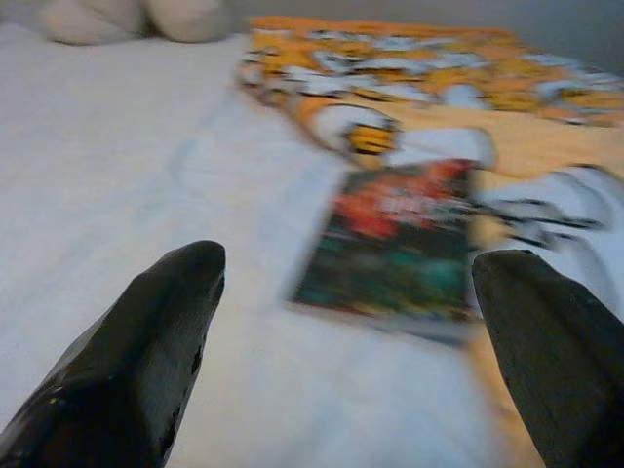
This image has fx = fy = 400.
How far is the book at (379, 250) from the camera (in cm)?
33.0
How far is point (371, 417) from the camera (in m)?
0.248
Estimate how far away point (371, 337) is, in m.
0.281
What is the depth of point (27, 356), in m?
0.267
